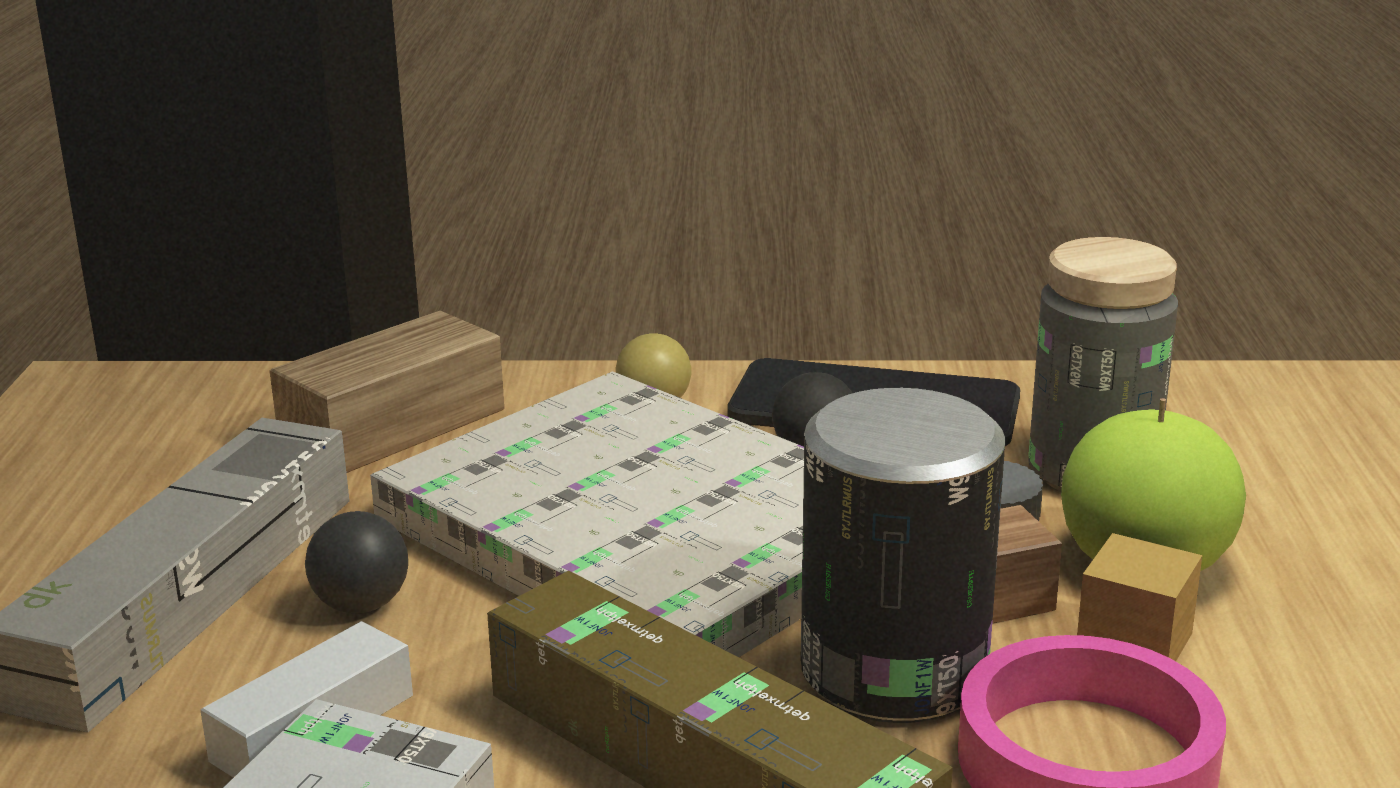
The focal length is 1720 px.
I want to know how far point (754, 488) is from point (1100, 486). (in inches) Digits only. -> 6.0
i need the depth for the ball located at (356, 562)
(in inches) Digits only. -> 27.8
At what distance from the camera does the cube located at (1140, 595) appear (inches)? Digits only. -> 26.4
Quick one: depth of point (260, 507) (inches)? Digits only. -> 29.4
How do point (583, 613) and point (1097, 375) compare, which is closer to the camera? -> point (583, 613)
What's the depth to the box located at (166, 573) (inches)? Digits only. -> 27.1
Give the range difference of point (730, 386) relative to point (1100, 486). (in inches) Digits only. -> 8.5
